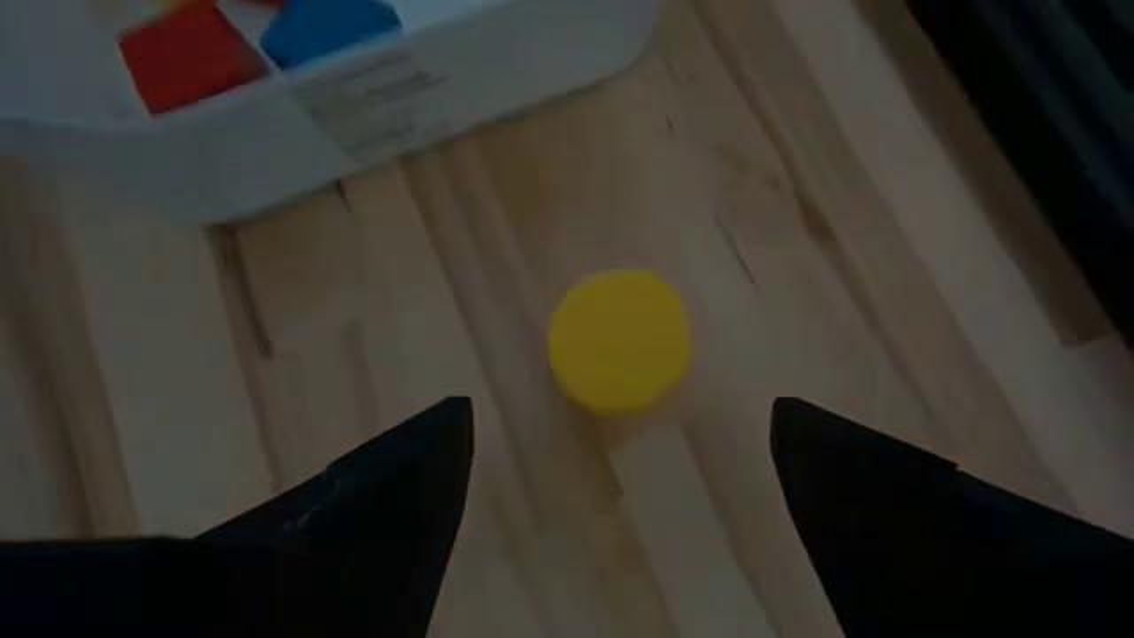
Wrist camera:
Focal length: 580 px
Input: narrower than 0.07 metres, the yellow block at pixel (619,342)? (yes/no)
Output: Yes.
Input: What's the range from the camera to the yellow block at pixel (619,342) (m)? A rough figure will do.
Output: About 0.11 metres.
